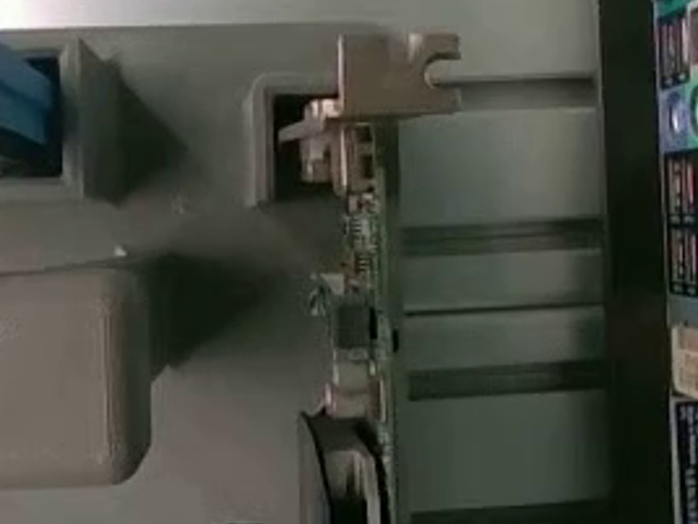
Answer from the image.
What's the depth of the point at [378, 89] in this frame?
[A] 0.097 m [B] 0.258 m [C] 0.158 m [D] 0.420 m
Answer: [C]
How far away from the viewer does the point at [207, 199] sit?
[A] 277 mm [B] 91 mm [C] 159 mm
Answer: [A]
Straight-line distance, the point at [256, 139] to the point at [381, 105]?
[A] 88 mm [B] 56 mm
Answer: [A]
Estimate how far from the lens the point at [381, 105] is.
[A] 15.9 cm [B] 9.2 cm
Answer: [A]
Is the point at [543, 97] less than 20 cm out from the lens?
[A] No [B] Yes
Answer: [A]
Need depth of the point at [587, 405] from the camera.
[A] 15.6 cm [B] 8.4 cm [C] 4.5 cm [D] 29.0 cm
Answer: [D]
